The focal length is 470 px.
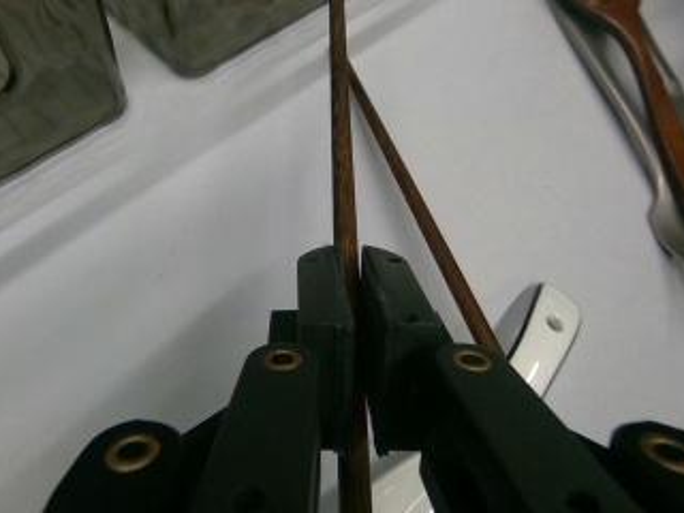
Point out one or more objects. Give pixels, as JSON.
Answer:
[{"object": "chopstick", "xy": [343, 161]}]

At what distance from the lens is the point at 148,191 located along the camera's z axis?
159mm

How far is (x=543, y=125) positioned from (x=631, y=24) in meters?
0.07

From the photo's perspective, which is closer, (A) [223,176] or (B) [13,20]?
(B) [13,20]

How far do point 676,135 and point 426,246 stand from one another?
126 millimetres

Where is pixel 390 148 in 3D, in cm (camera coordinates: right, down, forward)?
(1.9, -4.3, 18.5)

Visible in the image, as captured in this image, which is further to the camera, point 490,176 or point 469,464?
point 490,176

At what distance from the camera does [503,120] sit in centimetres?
20.6

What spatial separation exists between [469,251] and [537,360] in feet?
0.14

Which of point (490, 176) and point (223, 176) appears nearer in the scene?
point (223, 176)

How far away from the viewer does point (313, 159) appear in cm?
17.9

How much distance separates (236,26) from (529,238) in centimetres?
14.1

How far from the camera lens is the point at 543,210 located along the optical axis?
0.19m

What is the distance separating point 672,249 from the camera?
0.19 meters

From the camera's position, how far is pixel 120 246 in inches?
5.85

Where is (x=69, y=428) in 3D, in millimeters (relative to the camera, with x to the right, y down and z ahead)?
(-76, 48, 124)

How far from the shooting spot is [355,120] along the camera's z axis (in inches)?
7.49

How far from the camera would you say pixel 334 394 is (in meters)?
0.08
